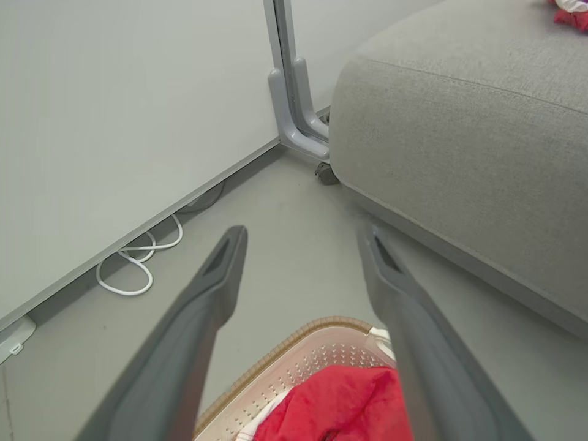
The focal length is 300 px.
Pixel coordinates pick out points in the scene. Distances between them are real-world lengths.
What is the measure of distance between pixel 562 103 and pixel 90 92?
603 millimetres

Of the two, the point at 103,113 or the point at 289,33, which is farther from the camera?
the point at 289,33

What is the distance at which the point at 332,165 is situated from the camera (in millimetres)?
562

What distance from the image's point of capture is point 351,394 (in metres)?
0.326

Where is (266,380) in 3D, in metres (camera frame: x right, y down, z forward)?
(-0.030, 0.180, 0.342)

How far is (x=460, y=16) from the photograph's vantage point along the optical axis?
0.392m

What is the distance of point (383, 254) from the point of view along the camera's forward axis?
0.090 metres

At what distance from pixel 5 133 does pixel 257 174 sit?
496mm

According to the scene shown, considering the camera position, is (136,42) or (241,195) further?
(241,195)

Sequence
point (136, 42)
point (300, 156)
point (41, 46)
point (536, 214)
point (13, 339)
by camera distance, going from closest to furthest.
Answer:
point (536, 214)
point (41, 46)
point (136, 42)
point (13, 339)
point (300, 156)

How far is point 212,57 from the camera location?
554 millimetres

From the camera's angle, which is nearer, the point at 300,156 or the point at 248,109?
the point at 248,109

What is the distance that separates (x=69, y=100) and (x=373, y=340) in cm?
53.3

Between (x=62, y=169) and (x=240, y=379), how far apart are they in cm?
42.6

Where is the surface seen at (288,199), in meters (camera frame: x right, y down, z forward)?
(-0.012, -0.050, 0.721)

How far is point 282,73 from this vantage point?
679mm

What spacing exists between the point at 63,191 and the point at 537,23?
714 millimetres

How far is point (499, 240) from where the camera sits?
35.9cm

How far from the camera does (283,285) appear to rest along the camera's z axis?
56.9cm

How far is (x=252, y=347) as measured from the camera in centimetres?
49.9

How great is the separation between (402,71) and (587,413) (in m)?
0.510

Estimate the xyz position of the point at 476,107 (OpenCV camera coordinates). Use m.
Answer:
(0.201, -0.125, 0.312)

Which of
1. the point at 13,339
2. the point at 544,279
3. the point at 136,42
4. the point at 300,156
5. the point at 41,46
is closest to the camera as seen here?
the point at 544,279
